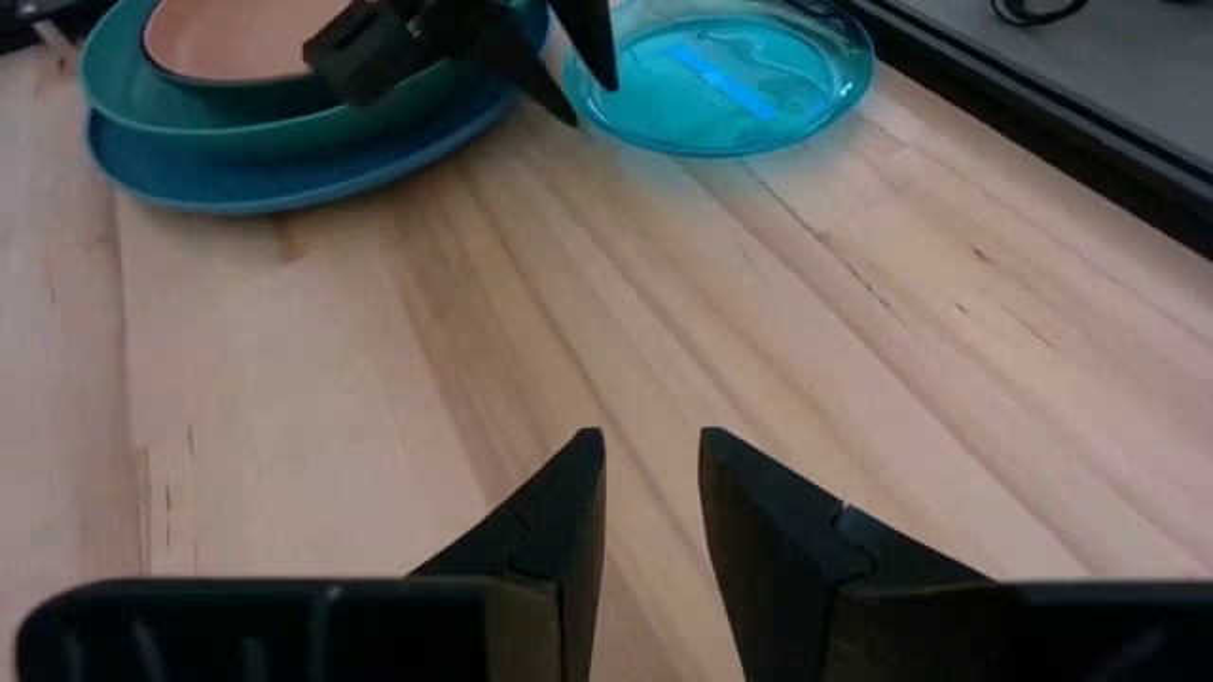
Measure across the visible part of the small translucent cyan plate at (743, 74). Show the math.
True span ≈ 15.8 cm
Opposite edges: (565, 77), (868, 80)
Span in pixels = √((868 − 565)² + (80 − 77)²) = 303 px
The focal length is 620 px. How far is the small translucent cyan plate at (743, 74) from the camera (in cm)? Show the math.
Distance from the camera = focal length × true span / span in pixels = 620 × 15.8 / 303 = 32.3 cm
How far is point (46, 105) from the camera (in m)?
0.384
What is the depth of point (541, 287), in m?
0.256
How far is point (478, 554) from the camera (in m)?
0.064
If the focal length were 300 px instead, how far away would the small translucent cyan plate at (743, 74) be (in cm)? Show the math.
Distance from the camera = focal length × true span / span in pixels = 300 × 15.8 / 303 = 15.6 cm
